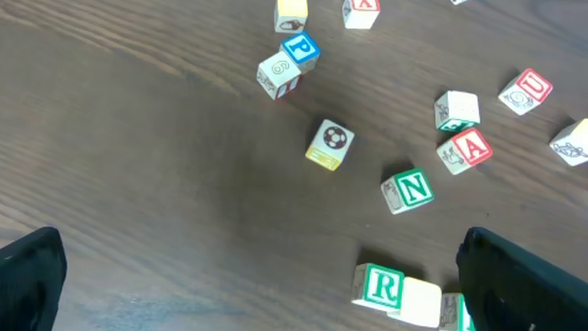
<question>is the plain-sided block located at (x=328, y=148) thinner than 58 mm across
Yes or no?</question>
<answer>Yes</answer>
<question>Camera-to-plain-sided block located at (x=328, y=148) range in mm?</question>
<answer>About 352 mm.</answer>
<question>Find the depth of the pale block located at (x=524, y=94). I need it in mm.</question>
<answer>The depth is 401 mm.</answer>
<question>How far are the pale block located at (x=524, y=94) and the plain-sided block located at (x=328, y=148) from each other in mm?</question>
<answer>It's about 217 mm.</answer>
